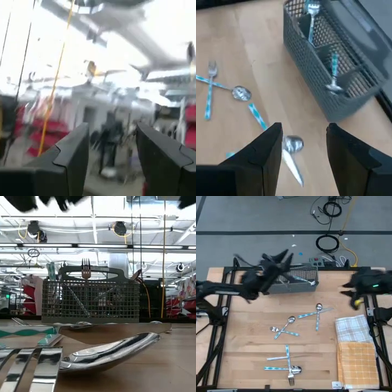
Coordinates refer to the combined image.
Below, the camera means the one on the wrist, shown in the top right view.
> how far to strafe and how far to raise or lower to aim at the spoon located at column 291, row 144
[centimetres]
0.4 centimetres left, 19.1 centimetres down
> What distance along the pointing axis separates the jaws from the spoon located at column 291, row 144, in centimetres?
25.8 centimetres
